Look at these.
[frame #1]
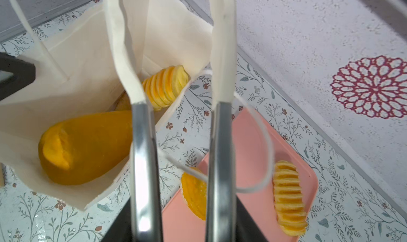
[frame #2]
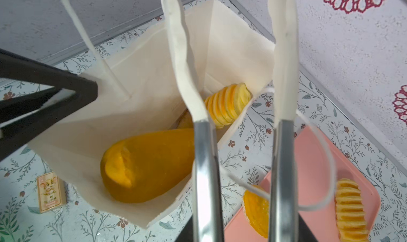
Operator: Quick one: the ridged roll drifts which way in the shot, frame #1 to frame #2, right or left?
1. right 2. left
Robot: 1
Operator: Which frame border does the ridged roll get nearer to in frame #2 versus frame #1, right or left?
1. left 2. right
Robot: 2
